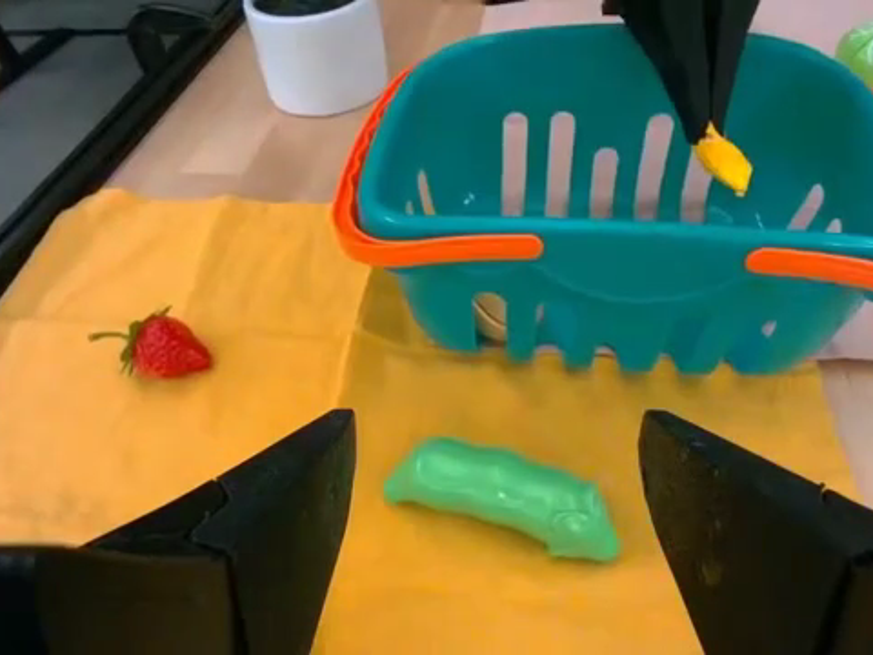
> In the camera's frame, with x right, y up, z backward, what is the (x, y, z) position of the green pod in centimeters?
(2.0, -6.1, -21.5)
